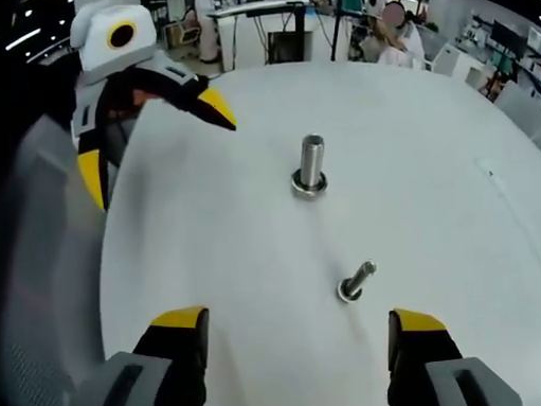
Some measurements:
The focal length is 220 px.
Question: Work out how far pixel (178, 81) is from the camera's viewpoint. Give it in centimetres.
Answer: 17.5 cm.

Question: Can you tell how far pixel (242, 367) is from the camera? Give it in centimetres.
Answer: 13.7 cm.

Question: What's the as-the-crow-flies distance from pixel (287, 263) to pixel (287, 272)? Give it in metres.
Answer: 0.009 m.

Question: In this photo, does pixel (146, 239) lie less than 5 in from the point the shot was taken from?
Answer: No.

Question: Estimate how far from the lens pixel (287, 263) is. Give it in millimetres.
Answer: 189 mm.

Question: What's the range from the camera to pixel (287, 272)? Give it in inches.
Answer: 7.2 in.

